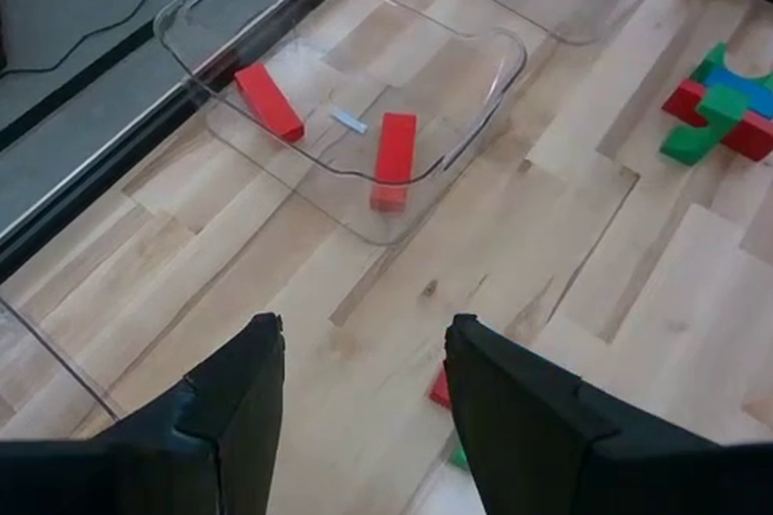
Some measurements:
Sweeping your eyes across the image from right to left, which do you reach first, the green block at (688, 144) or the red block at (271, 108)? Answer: the green block
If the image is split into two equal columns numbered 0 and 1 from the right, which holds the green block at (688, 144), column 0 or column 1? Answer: column 0
